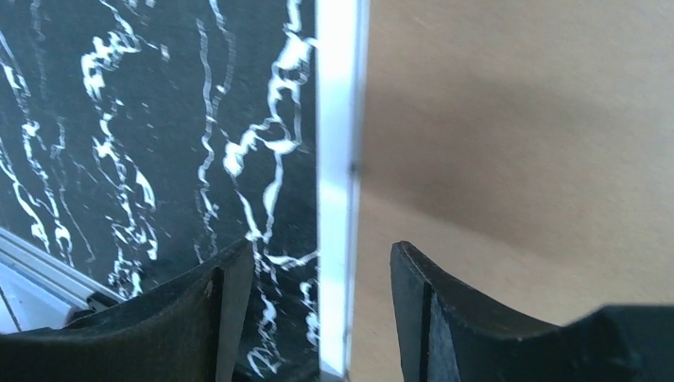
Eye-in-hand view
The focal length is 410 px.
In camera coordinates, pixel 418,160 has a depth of 17 cm.
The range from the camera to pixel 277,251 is 24 cm.
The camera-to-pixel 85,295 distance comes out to 40 cm.
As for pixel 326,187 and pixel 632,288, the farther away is pixel 326,187.
